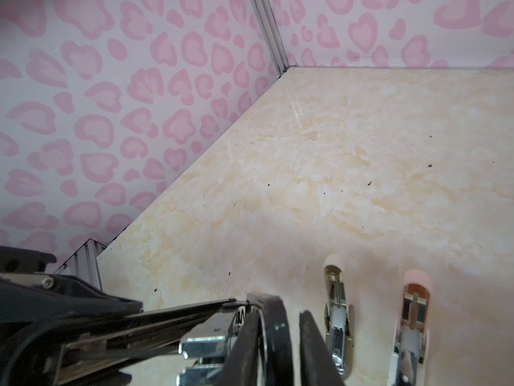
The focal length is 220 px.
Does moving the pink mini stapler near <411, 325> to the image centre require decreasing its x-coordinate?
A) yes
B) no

A

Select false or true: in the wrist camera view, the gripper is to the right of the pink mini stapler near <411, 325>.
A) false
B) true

A

